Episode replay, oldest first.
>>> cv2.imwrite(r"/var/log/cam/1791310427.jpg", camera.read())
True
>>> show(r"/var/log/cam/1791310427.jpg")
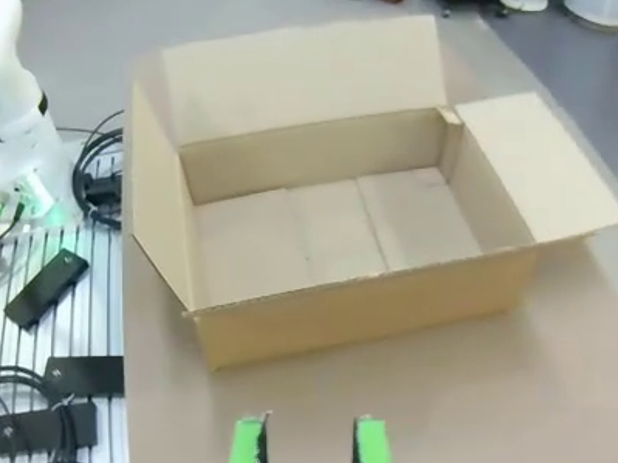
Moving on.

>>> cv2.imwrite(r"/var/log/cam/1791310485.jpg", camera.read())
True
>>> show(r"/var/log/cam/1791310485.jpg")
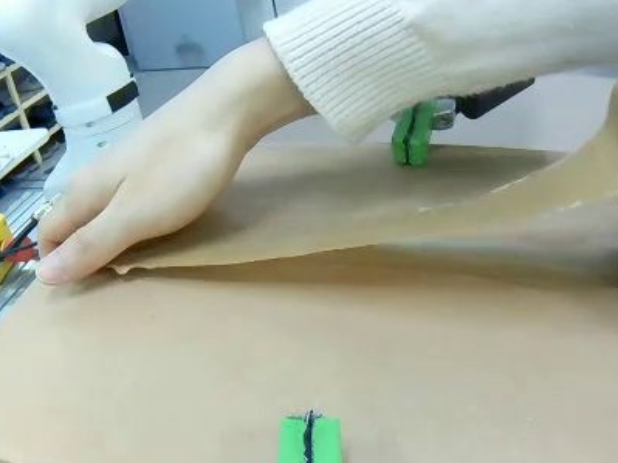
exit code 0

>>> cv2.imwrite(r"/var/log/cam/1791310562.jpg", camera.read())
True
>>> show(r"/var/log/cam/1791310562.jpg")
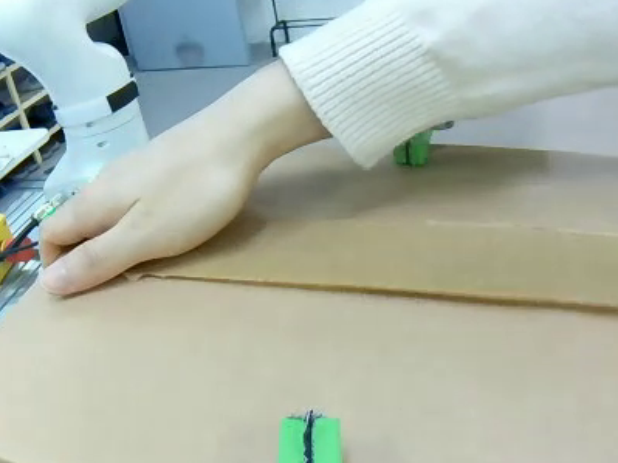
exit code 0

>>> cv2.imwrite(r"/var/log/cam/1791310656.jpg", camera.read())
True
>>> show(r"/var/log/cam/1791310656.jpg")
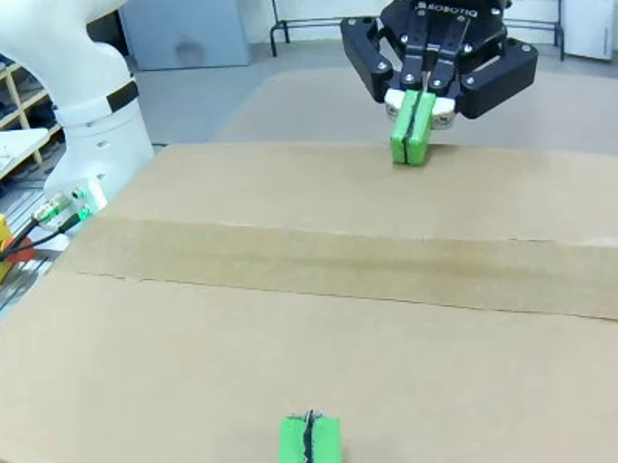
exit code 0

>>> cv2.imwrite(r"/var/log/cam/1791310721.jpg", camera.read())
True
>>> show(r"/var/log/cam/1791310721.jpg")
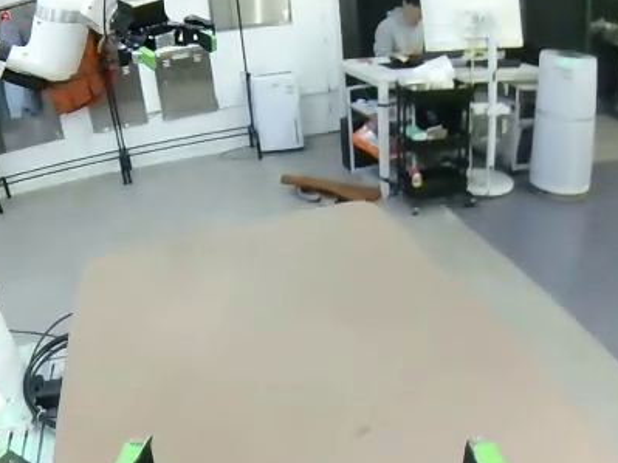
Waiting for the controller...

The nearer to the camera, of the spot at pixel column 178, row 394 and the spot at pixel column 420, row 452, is the spot at pixel column 420, row 452.
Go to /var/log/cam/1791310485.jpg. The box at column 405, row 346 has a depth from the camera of 187 mm.
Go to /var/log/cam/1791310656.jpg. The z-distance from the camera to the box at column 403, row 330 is 188 mm.
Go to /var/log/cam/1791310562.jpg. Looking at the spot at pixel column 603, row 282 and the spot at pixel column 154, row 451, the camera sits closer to the spot at pixel column 154, row 451.
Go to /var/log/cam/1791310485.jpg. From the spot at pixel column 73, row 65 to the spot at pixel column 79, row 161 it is 146 mm.
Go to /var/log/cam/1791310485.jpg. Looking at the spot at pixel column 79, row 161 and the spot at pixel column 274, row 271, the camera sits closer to the spot at pixel column 274, row 271.
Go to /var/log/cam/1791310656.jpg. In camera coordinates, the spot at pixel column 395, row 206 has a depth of 254 mm.
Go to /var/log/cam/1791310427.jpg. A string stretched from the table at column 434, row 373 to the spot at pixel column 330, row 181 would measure 304 mm.
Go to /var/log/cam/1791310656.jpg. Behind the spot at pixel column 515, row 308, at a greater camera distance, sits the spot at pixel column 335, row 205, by 80 mm.
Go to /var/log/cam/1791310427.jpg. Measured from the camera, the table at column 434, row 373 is 565 mm away.
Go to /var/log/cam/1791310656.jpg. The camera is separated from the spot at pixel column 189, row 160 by 339 mm.
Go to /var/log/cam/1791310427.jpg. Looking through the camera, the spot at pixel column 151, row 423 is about 534 mm away.
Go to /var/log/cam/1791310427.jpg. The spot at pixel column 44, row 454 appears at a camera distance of 641 mm.
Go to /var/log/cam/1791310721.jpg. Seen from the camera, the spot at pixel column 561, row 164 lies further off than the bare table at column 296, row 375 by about 2294 mm.
